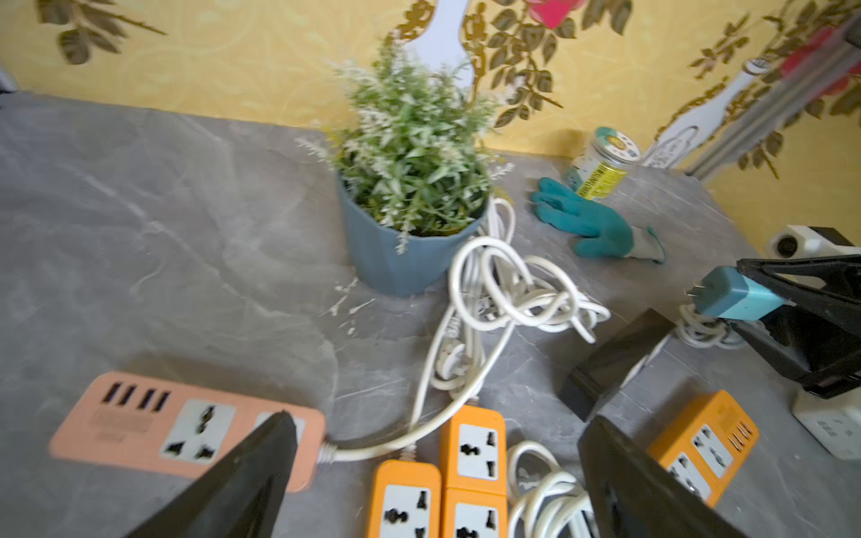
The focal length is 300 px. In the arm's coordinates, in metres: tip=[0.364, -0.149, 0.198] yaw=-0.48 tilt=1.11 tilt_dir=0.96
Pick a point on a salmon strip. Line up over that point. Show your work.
Salmon strip: at (139, 419)
Where the gripper would land: (376, 466)
Gap right in the picture ≈ -0.160 m
Gap up in the picture ≈ 0.022 m
Picture right, in the arm's axes = (cos(yaw), sin(yaw)) = (cos(-0.48), sin(-0.48)) = (0.887, -0.462)
Picture up, in the arm's axes = (-sin(yaw), cos(yaw)) = (0.462, 0.887)
Move = gap right × picture right + gap up × picture up = -0.160 × (0.887, -0.462) + 0.022 × (0.462, 0.887) = (-0.132, 0.093) m
New position = tip + move = (0.364, -0.149) + (-0.132, 0.093) = (0.232, -0.056) m
Length of the move = √((-0.132)² + 0.093²) = 0.161 m
Already lined up (within 0.02 m)? 0.161 ≥ 0.02, so no
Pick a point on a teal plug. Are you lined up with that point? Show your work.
Teal plug: at (734, 297)
Where the gripper would land: (376, 466)
Gap right in the picture ≈ 0.254 m
Gap up in the picture ≈ 0.101 m
Picture right, in the arm's axes = (cos(yaw), sin(yaw)) = (cos(-0.48), sin(-0.48)) = (0.887, -0.462)
Picture up, in the arm's axes = (-sin(yaw), cos(yaw)) = (0.462, 0.887)
Move = gap right × picture right + gap up × picture up = 0.254 × (0.887, -0.462) + 0.101 × (0.462, 0.887) = (0.272, -0.028) m
New position = tip + move = (0.364, -0.149) + (0.272, -0.028) = (0.636, -0.177) m
Length of the move = √(0.272² + (-0.028)²) = 0.273 m
Lined up (within 0.02 m)? 0.273 ≥ 0.02, so no
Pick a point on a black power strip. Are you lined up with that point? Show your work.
Black power strip: at (615, 363)
Where the gripper would land: (376, 466)
Gap right in the picture ≈ 0.216 m
Gap up in the picture ≈ 0.080 m
Picture right, in the arm's axes = (cos(yaw), sin(yaw)) = (cos(-0.48), sin(-0.48)) = (0.887, -0.462)
Picture up, in the arm's axes = (-sin(yaw), cos(yaw)) = (0.462, 0.887)
Move = gap right × picture right + gap up × picture up = 0.216 × (0.887, -0.462) + 0.080 × (0.462, 0.887) = (0.229, -0.029) m
New position = tip + move = (0.364, -0.149) + (0.229, -0.029) = (0.593, -0.178) m
Length of the move = √(0.229² + (-0.029)²) = 0.231 m
Lined up (within 0.02 m)? 0.231 ≥ 0.02, so no
